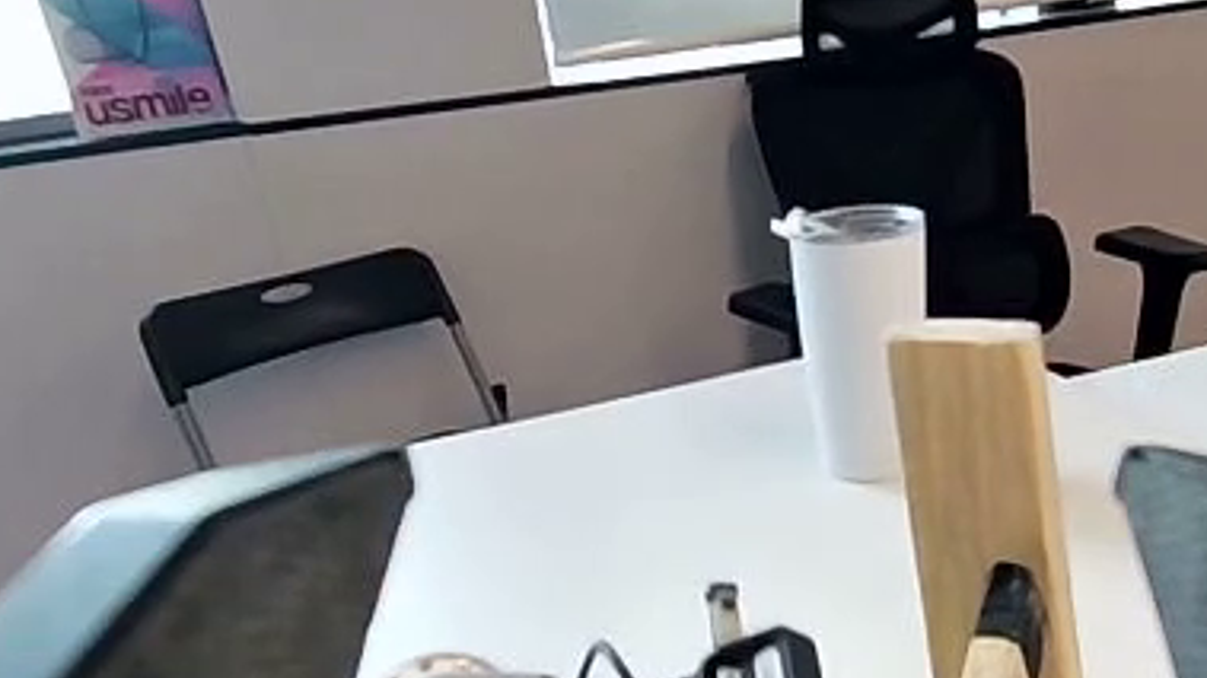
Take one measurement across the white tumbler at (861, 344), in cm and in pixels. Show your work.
Actual span ~ 17.5 cm
Edges: (848, 209), (874, 478)
Span in pixels = sqrt((874 - 848)**2 + (478 - 209)**2) = 270 px
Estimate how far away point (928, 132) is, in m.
1.597
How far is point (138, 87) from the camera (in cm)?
133.7
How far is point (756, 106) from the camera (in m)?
1.511
